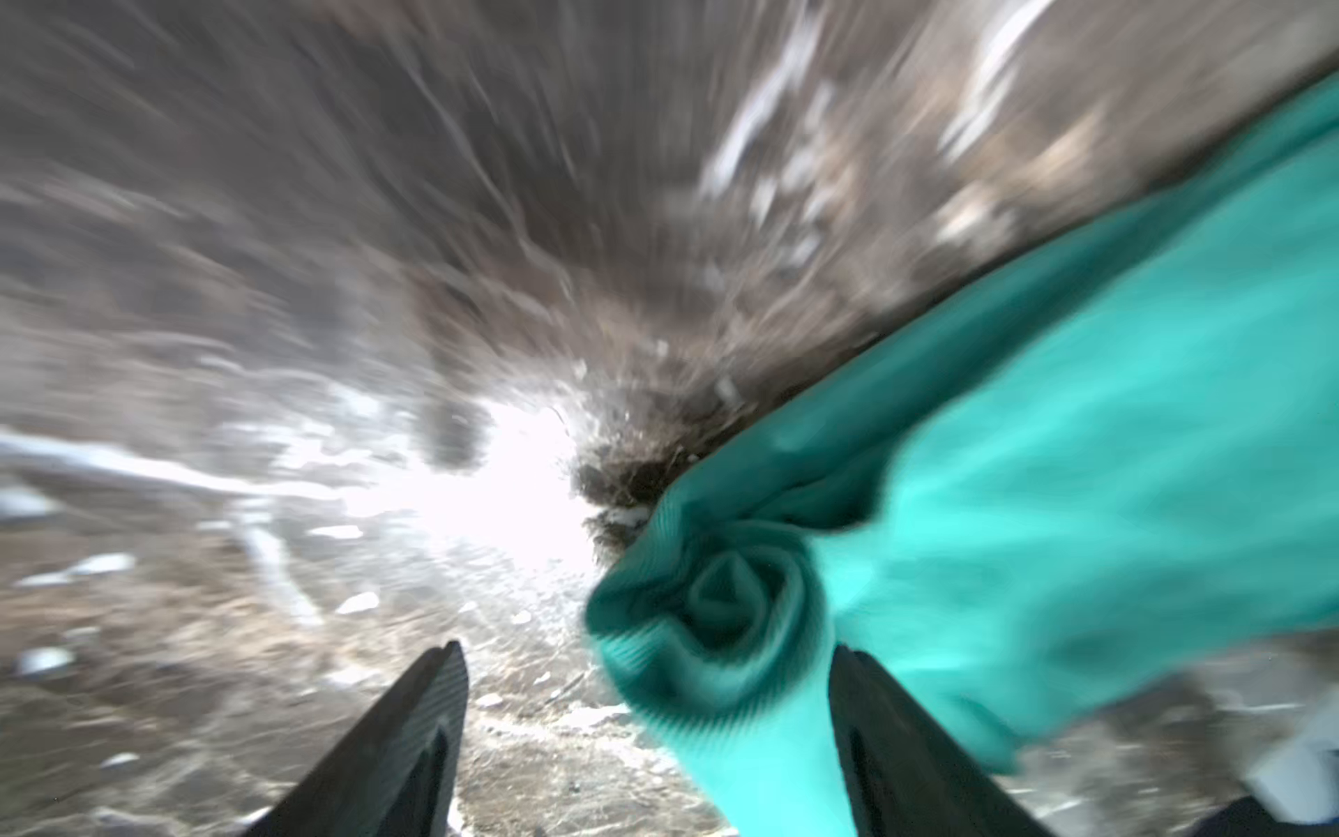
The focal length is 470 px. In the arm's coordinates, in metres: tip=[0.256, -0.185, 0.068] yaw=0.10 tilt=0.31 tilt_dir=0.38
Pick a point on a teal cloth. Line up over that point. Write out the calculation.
Teal cloth: at (1039, 507)
Spot straight below the gripper: (609, 518)
Gap right in the picture ≈ 0.146 m
Gap up in the picture ≈ -0.009 m (as if seen from straight overhead; perspective puts the point's pixel above the landing spot)
Picture right, in the arm's axes = (cos(yaw), sin(yaw)) = (cos(0.10), sin(0.10)) = (0.995, 0.100)
Picture up, in the arm's axes = (-sin(yaw), cos(yaw)) = (-0.100, 0.995)
Move = gap right × picture right + gap up × picture up = 0.146 × (0.995, 0.100) + (-0.009) × (-0.100, 0.995) = (0.146, 0.006) m
Target = tip + move = (0.256, -0.185) + (0.146, 0.006) = (0.402, -0.179) m
Distance to move = √(0.146² + 0.006²) = 0.146 m
Already lined up (within 0.02 m)? 0.146 ≥ 0.02, so no
